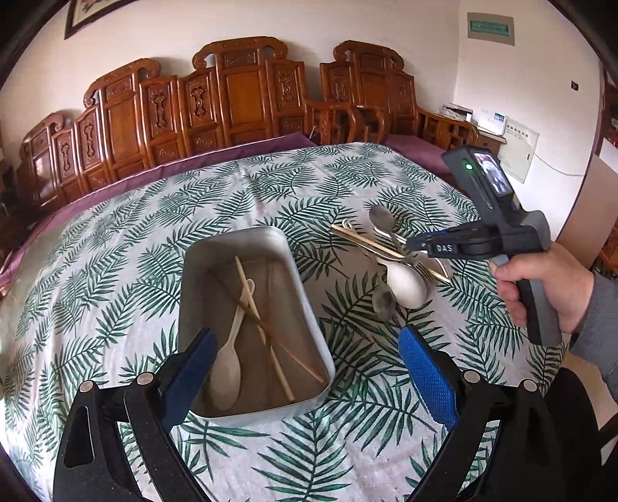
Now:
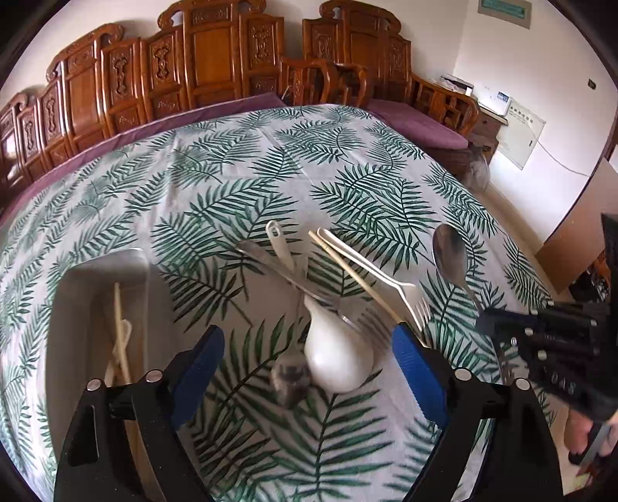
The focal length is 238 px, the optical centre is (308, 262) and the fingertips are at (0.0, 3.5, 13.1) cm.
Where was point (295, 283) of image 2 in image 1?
[373, 251]
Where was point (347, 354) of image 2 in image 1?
[415, 284]
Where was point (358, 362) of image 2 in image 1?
[421, 290]
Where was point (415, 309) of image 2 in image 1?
[445, 269]
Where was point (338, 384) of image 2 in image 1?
[410, 304]
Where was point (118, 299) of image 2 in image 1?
[241, 267]
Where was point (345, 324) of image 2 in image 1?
[410, 268]
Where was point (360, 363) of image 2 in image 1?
[422, 291]
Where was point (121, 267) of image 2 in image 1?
[256, 241]
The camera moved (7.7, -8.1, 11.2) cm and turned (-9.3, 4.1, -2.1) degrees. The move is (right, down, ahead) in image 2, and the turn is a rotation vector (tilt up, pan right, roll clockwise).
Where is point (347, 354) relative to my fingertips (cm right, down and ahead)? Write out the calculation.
Same point in image 1: (415, 284)
Lens distortion: small
With the camera's turn undone = (415, 284) rotated by (9.3, -4.1, 2.1) degrees = (395, 249)
Parallax in y = 249 - 354 = -105 px
Pixels from centre = 249 - 262 = -13 px
Depth = (focal length * move down - pixels from centre * move ahead) / parallax = (238 * (-8.1) - (-13) * 11.2) / (-105) = (-1927.8 - (-145.6)) / (-105) = -1782.2 / (-105) = 17.0 cm
Right of the camera ≈ 3.0 cm
Down from the camera ≈ 7.0 cm
Offset = (right, down, depth) - fingertips = (3.0, 7.0, 17.0) - (0.0, 3.5, 13.1) = (3.0, 3.5, 3.9) cm
Would closing now pinch that exact spot? no
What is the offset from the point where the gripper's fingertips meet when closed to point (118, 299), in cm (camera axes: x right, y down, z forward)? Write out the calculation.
Same point in image 1: (241, 267)
Lens distortion: too large to triangulate
Estimated depth ≈ 17.3 cm
Right of the camera ≈ -18.3 cm
Down from the camera ≈ 3.5 cm
Offset = (right, down, depth) - fingertips = (-18.3, 3.5, 17.3) - (0.0, 3.5, 13.1) = (-18.3, 0.0, 4.2) cm
Would closing now pinch that exact spot? no
